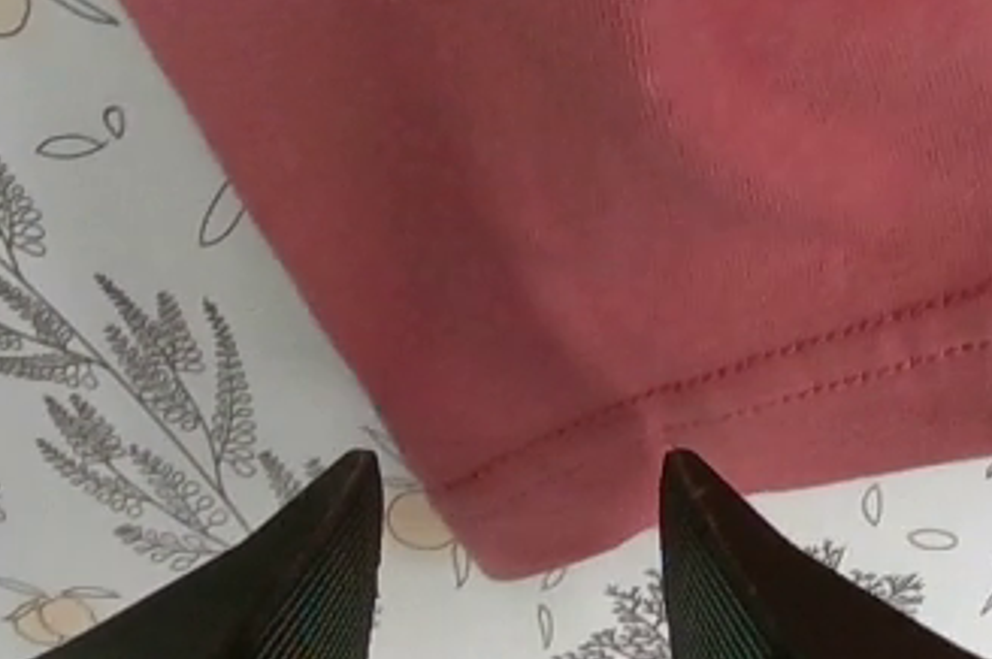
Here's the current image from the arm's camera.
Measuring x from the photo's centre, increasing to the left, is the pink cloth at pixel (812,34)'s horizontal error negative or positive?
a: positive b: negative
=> b
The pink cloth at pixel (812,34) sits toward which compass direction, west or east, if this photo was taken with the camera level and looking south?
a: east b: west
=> b
